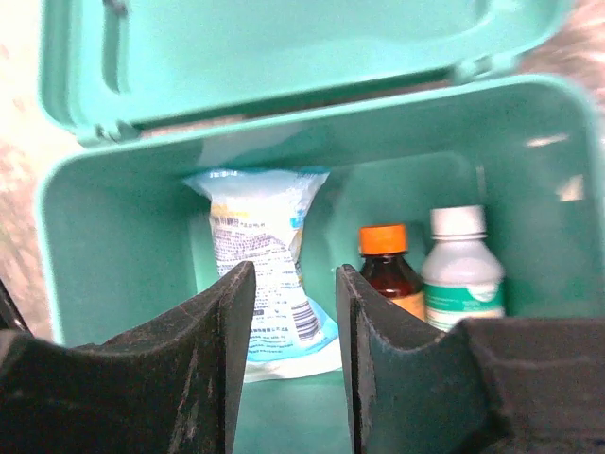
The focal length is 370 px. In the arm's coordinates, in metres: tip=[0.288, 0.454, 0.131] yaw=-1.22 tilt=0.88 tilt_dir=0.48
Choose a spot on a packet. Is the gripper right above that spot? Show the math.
Packet: pixel (259, 207)
Going straight down, the gripper lands at: (329, 246)
Gap right in the picture ~ -0.036 m
Gap up in the picture ~ 0.026 m
Picture right, in the arm's axes = (cos(yaw), sin(yaw)) = (cos(-1.22), sin(-1.22)) = (0.344, -0.939)
Picture up, in the arm's axes = (-sin(yaw), cos(yaw)) = (0.939, 0.344)
Move = gap right * picture right + gap up * picture up = -0.036 * (0.344, -0.939) + 0.026 * (0.939, 0.344) = (0.012, 0.043) m
Goal = tip + move = (0.288, 0.454) + (0.012, 0.043) = (0.300, 0.497) m
Length of the move = sqrt(0.012**2 + 0.043**2) = 0.045 m
Lined up (within 0.02 m)? 0.045 >= 0.02, so no
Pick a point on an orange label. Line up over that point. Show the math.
Orange label: pixel (412, 303)
Going straight down, the gripper lands at: (329, 246)
Gap right in the picture ~ 0.052 m
Gap up in the picture ~ -0.029 m
Picture right, in the arm's axes = (cos(yaw), sin(yaw)) = (cos(-1.22), sin(-1.22)) = (0.344, -0.939)
Picture up, in the arm's axes = (-sin(yaw), cos(yaw)) = (0.939, 0.344)
Move = gap right * picture right + gap up * picture up = 0.052 * (0.344, -0.939) + (-0.029) * (0.939, 0.344) = (-0.009, -0.059) m
Goal = tip + move = (0.288, 0.454) + (-0.009, -0.059) = (0.279, 0.395) m
Length of the move = sqrt((-0.009)**2 + (-0.059)**2) = 0.060 m
Lined up to begin with (within 0.02 m)? 0.060 >= 0.02, so no
